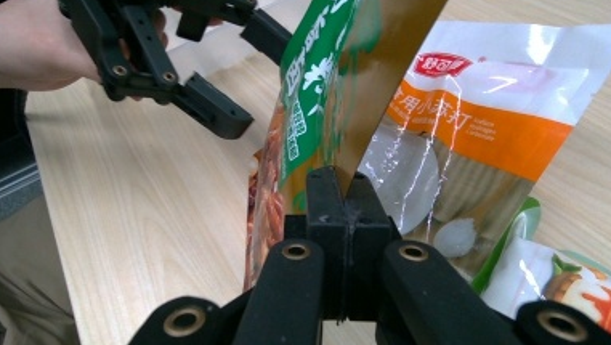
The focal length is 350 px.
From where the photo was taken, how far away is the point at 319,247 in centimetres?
7.1

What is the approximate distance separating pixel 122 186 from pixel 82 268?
0.072 meters

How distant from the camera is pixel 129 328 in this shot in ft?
0.749

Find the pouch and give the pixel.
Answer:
(313,79)

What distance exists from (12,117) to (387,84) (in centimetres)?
129.2

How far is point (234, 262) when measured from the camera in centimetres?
24.7

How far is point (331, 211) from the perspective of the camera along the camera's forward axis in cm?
8.1

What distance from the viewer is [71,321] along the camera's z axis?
0.366 metres

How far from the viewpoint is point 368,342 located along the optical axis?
20.9 centimetres

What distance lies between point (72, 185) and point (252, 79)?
0.192 m

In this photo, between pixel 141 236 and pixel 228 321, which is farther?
pixel 141 236

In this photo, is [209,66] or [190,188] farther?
[209,66]

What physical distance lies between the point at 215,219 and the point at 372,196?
20.2cm

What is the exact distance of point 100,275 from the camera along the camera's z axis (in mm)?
251

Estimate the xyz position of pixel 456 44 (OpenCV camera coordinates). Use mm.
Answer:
(115, -98, 266)

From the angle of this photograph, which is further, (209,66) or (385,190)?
(209,66)

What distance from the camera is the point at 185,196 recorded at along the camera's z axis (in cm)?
28.3

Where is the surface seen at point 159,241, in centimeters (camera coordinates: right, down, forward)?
(-11.1, 5.2, 26.2)
